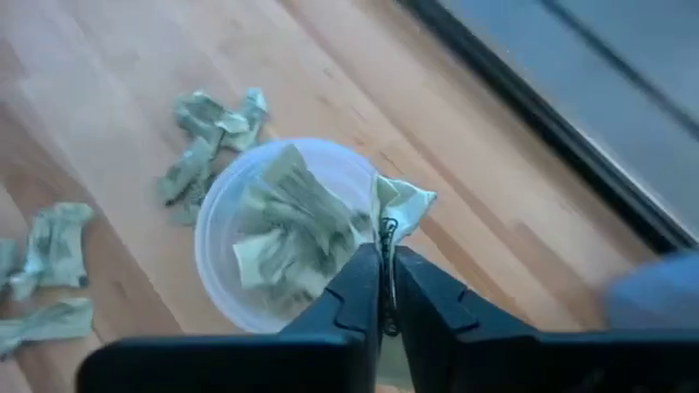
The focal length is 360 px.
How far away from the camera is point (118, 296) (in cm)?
24.2

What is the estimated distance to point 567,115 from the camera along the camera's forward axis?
1.044ft

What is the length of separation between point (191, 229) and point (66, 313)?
93 mm

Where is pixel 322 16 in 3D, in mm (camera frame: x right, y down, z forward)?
(-32, -173, 339)

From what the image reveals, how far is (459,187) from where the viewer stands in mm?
299

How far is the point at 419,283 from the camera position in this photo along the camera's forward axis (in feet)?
0.258

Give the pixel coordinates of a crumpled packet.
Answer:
(399, 205)

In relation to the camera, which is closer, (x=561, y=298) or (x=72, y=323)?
(x=72, y=323)

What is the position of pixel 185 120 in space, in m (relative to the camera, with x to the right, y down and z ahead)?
(-0.134, -0.061, 0.278)

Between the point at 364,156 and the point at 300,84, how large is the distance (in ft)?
0.285

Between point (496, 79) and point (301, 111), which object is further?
point (496, 79)

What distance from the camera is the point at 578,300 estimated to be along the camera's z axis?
28.0cm

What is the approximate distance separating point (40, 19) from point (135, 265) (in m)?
0.239

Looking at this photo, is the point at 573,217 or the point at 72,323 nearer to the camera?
the point at 72,323

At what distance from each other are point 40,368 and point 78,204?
0.108 m

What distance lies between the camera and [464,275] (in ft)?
0.907

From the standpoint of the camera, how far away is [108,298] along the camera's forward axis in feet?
0.792

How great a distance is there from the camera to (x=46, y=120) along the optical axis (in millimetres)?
276
